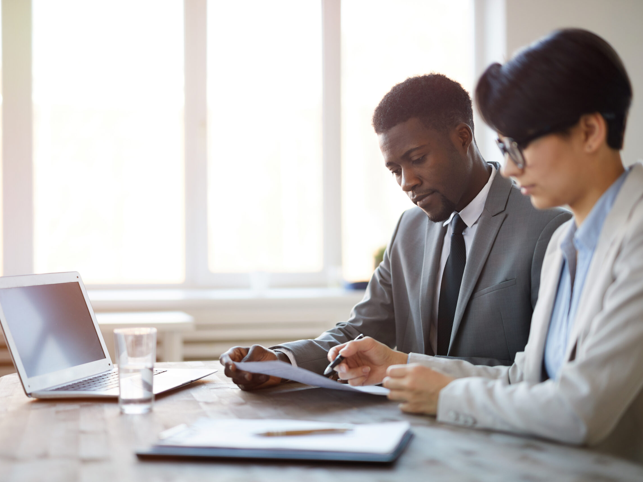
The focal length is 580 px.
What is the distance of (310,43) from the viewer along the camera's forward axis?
3252 mm

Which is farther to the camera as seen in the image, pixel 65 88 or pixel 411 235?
pixel 65 88

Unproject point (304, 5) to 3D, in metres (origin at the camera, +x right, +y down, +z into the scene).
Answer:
(-0.10, -1.31, 3.25)

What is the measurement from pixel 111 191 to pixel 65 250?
0.38 meters

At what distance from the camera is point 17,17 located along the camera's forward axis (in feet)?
9.78

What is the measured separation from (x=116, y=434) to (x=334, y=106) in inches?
103

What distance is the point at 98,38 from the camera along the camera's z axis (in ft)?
10.2

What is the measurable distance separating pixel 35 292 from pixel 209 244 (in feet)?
6.49

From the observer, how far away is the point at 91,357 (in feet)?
4.15

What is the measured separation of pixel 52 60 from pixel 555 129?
2.87 meters

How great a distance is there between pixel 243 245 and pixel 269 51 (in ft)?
3.53

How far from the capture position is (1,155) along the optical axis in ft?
9.78

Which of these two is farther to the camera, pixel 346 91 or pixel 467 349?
pixel 346 91

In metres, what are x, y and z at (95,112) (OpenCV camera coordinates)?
(-1.18, -0.67, 3.09)

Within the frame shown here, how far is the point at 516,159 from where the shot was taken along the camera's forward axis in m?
1.00

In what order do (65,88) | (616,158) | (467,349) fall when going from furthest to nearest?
(65,88), (467,349), (616,158)

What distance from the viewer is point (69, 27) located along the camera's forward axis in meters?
3.07

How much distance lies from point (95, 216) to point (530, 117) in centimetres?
262

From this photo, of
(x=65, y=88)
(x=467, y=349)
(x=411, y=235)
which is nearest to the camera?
(x=467, y=349)

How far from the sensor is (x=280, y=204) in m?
3.21

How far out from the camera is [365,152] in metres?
3.27

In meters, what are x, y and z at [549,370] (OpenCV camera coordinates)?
(0.40, 0.23, 1.03)

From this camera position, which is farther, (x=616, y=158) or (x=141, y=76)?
(x=141, y=76)
